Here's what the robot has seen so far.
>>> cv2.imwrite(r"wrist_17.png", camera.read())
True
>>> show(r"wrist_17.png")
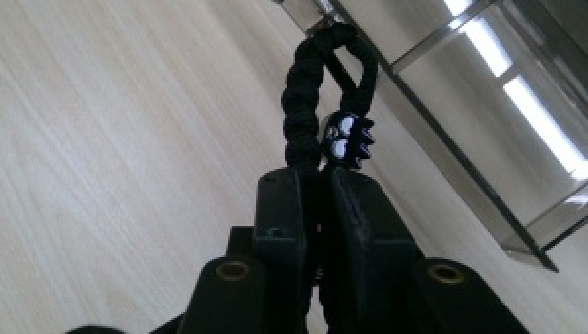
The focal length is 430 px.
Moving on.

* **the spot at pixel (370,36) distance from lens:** 19.6 cm
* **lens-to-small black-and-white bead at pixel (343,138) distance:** 9.8 cm
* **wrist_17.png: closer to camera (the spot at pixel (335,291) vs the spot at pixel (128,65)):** the spot at pixel (335,291)
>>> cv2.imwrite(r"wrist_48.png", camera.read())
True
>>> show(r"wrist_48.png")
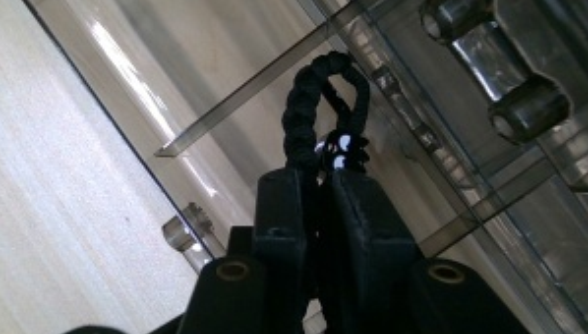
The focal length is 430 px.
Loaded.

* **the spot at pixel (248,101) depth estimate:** 17.2 cm
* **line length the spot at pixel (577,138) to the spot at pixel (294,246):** 6.4 cm
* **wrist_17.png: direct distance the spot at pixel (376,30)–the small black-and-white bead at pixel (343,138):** 11.6 cm
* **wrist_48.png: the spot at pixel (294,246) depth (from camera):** 7.5 cm
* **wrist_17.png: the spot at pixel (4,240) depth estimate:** 18.5 cm
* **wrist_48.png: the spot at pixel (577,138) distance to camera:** 9.1 cm
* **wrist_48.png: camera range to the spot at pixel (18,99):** 17.1 cm
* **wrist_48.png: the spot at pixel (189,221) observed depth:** 12.6 cm
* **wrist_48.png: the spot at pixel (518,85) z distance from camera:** 8.9 cm
